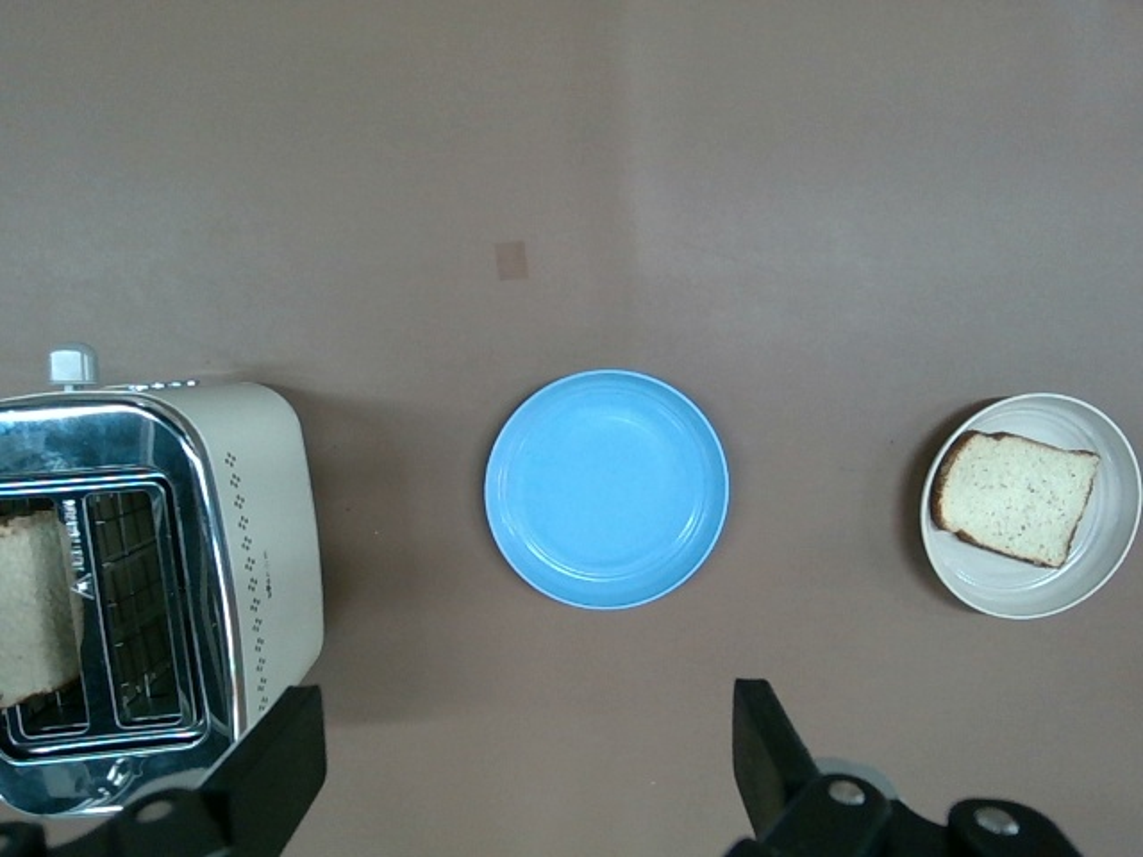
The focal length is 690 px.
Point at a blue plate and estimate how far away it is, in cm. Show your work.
Pixel: (608, 488)
Opposite edges: (484, 490), (729, 490)
Size in pixels = 729 - 484 = 245 px
True size ≈ 20.1 cm
Depth = focal length × true size / size in pixels = 690 × 20.1 / 245 = 56.6 cm
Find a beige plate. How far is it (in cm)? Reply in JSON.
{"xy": [1108, 554], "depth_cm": 59.8}
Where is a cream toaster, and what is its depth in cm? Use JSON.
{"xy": [252, 536], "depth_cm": 43.3}
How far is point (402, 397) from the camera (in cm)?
56.6
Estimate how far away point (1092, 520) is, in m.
0.600
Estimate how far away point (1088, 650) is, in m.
0.633
